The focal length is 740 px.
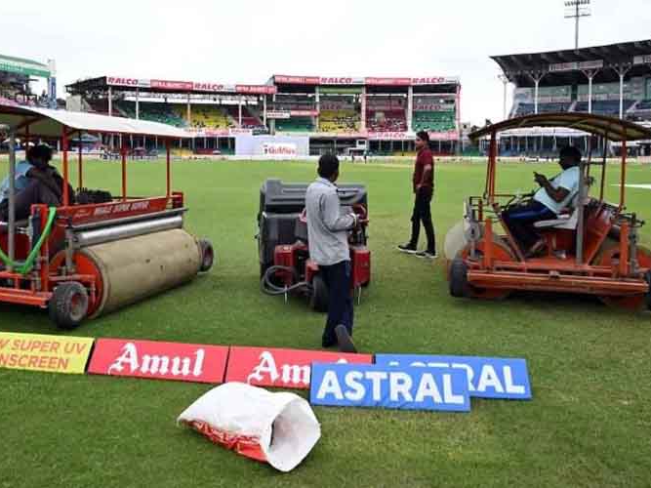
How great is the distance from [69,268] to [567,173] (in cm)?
546

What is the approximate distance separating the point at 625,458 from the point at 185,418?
258 cm

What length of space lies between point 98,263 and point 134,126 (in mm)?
1869

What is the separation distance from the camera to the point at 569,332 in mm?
7119

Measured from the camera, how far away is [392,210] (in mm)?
19835

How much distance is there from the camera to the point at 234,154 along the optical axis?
7928 cm

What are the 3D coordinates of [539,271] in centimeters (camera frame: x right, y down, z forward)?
(234, 30, 814)

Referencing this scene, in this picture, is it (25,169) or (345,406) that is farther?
(25,169)

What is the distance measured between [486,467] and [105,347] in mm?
3048

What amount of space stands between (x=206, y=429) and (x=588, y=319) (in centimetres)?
474

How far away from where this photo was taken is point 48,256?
6922mm

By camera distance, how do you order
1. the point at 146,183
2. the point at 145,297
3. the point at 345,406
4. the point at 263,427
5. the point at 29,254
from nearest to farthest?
the point at 263,427
the point at 345,406
the point at 29,254
the point at 145,297
the point at 146,183

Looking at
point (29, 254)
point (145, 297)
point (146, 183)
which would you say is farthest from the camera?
point (146, 183)

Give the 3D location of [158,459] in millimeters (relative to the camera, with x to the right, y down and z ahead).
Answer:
(-943, 1216, 4132)

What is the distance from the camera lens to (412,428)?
183 inches

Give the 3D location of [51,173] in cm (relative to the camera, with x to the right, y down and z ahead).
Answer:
(-293, -76, 778)

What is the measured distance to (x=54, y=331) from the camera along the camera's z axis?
6.80 meters

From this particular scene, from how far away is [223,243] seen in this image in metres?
13.0

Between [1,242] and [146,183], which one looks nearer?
[1,242]

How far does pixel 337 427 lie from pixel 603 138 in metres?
6.07

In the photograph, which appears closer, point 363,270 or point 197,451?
point 197,451

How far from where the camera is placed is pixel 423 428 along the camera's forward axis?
4.64 meters

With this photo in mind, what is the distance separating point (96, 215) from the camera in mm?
7466
